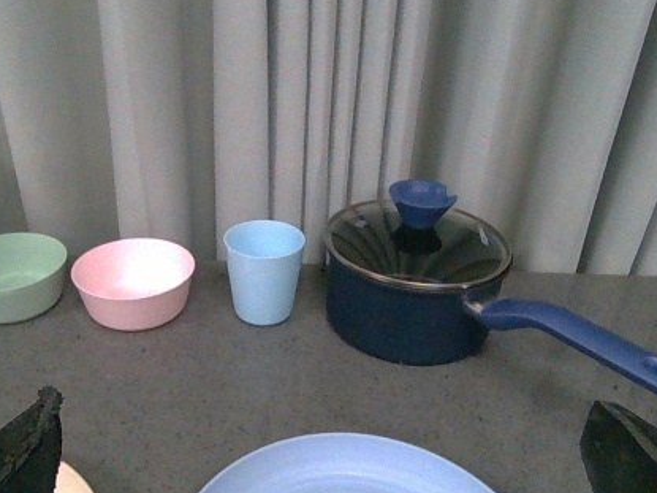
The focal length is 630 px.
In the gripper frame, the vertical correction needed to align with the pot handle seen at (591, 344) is 19.2 centimeters down.
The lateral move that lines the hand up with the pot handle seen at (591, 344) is 22.1 centimeters to the right.
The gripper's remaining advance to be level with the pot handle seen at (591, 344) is 28.4 centimeters.
